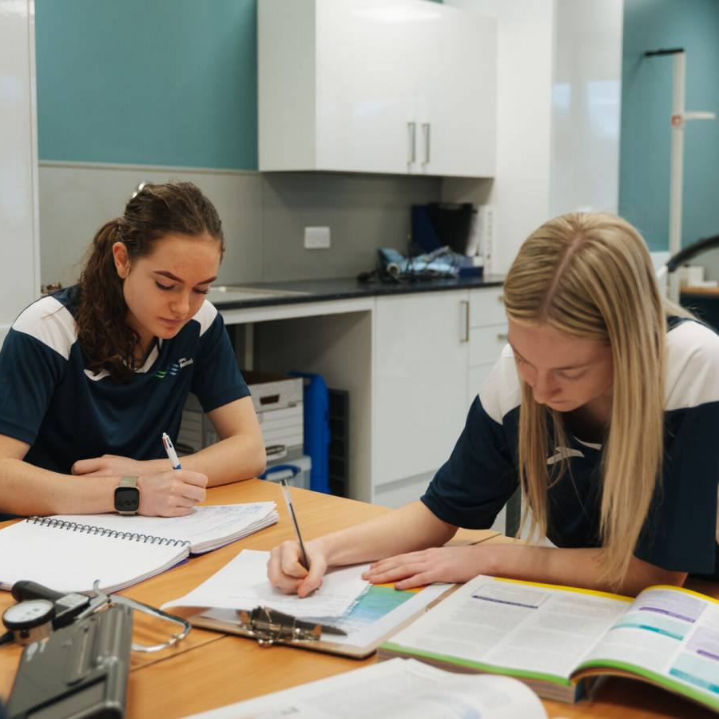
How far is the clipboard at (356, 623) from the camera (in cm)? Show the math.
Opposite edges: (191, 623), (455, 586)
Actual span ≈ 30.2 cm
Span in the image = √((455 − 191)² + (623 − 586)²) = 267 px
Focal length ≈ 1020 px
Distance from the camera = focal length × actual span / span in the image = 1020 × 30.2 / 267 = 115.4 cm
